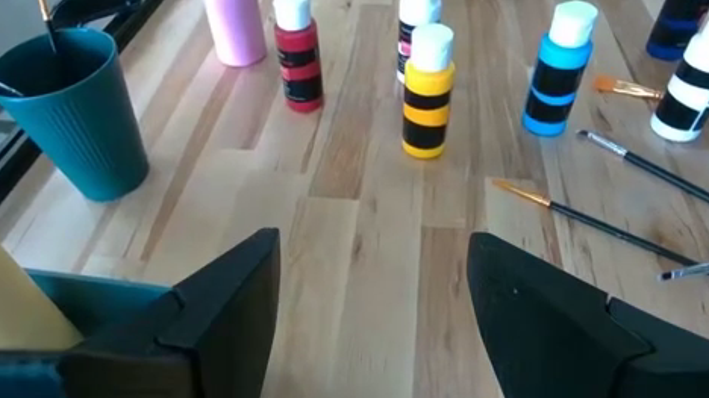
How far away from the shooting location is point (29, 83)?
1.059ft

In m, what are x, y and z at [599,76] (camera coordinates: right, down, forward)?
(0.215, -0.108, 0.434)

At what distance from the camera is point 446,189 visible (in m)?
0.356

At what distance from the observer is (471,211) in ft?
1.123

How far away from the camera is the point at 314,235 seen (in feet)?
1.095

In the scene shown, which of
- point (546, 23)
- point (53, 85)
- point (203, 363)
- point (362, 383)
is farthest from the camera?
point (546, 23)

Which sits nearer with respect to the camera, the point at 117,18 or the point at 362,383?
the point at 362,383

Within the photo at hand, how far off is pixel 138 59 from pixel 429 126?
32.1 cm

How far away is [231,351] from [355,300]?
0.235 metres

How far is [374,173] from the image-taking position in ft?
1.212

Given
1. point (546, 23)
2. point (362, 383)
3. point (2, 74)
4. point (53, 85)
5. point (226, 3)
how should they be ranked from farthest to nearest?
point (546, 23)
point (226, 3)
point (53, 85)
point (2, 74)
point (362, 383)

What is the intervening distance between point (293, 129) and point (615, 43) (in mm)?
320

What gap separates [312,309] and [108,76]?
19.4cm

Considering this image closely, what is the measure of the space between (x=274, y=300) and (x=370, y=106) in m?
0.343

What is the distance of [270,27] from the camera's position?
0.519 meters

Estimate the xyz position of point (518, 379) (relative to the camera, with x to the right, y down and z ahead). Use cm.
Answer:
(2.8, 3.1, 8.6)

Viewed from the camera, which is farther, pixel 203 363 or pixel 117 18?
pixel 117 18

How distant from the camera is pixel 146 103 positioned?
0.440m

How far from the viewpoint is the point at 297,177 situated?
1.215 ft

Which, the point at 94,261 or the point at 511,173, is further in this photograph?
the point at 511,173

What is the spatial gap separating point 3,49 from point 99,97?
8.312 feet

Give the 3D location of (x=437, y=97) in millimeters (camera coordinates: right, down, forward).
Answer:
(56, -69, 333)

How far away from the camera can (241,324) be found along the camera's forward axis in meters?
0.074
